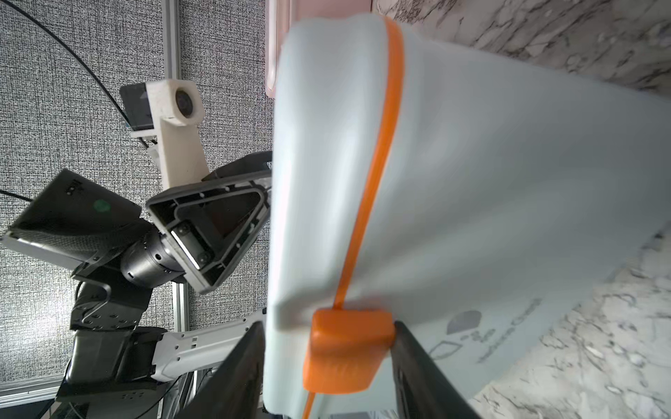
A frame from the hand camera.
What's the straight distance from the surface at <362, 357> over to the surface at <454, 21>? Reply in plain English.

27.6 centimeters

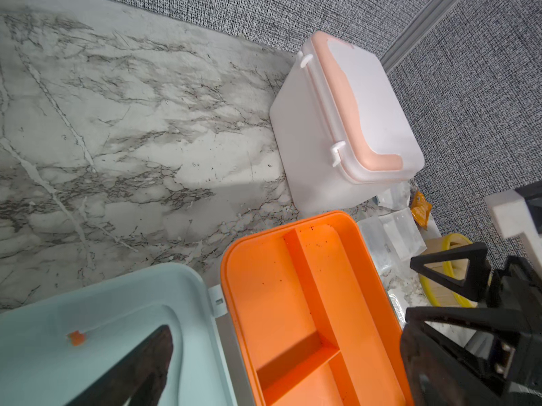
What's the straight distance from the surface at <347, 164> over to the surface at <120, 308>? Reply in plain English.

24.6 centimeters

